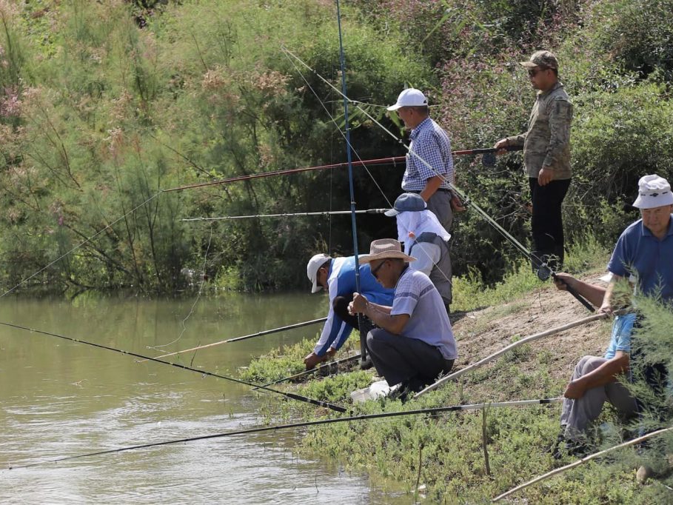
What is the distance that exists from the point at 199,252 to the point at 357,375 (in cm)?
1710

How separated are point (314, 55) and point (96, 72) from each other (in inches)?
198

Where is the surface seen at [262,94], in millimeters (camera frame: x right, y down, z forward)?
(-1091, -2330, 32070)

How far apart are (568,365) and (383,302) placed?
2.06 meters

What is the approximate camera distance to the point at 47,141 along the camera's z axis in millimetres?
33496

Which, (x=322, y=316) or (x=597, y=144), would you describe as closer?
(x=597, y=144)

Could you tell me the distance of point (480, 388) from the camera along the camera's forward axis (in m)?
14.7

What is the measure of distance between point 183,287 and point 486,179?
372 inches

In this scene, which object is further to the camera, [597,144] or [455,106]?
[455,106]

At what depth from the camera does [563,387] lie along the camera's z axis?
534 inches

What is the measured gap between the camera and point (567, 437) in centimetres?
1139

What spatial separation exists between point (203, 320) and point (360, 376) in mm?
10566

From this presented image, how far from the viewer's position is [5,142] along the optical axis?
111ft

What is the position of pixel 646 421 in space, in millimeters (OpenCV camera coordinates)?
(1421, 775, 9960)

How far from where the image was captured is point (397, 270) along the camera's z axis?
14201 millimetres

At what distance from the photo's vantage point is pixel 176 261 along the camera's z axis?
1287 inches

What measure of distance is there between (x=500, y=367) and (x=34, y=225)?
19562mm

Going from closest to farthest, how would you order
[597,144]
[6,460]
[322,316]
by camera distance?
[6,460] < [597,144] < [322,316]

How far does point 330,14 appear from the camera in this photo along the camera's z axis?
33.7m

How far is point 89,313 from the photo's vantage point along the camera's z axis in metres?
29.6

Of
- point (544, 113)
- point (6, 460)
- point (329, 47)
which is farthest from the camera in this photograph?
point (329, 47)

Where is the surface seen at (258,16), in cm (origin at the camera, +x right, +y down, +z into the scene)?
(-117, -355, 3276)
